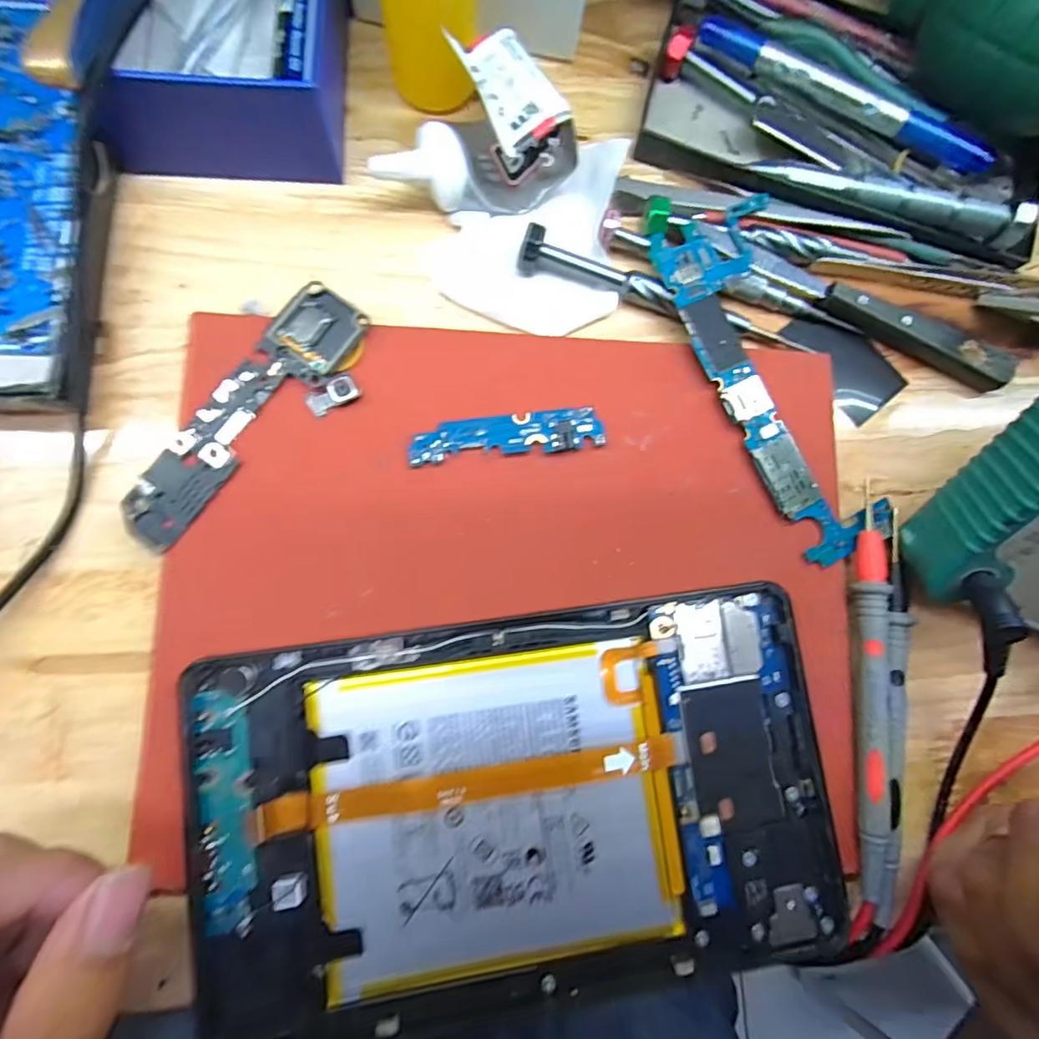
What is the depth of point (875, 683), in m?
0.19
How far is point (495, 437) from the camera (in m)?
0.20
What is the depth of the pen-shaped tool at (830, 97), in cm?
22.4
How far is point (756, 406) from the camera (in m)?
0.20
